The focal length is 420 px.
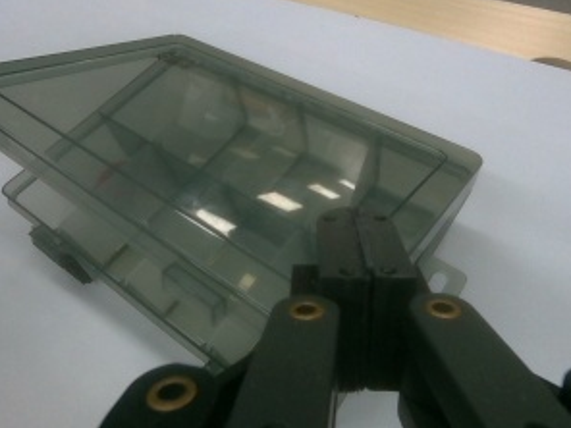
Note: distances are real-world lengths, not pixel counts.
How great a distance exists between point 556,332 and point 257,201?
152 millimetres

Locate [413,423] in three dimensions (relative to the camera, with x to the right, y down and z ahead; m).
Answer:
(0.022, 0.035, 0.069)

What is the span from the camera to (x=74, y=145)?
0.607 ft

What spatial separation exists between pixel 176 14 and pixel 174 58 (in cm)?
12.9

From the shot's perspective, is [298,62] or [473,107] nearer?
[473,107]

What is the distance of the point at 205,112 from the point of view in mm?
244

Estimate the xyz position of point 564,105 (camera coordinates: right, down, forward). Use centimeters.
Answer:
(17.5, -6.9, 25.0)

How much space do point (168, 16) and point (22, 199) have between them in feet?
0.721

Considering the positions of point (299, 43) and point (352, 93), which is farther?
point (299, 43)

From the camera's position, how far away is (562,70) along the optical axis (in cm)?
26.5

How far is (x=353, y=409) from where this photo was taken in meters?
0.178

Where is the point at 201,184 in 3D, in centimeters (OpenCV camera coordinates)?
(-4.1, -1.5, 21.0)

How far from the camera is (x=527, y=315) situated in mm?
188

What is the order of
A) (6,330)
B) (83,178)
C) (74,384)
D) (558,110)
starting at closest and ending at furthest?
(83,178) → (74,384) → (6,330) → (558,110)

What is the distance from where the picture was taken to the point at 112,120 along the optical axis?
0.692 feet

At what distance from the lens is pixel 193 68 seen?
0.839 feet

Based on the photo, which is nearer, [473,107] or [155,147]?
[155,147]

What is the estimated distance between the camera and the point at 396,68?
0.288m

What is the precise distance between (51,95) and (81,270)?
8.6cm

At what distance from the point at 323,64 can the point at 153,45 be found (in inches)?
4.52

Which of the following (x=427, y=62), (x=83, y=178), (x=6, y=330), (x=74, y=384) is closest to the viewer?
(x=83, y=178)

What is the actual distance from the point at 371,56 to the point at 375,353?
26.4 centimetres

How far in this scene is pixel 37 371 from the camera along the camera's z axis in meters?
0.209
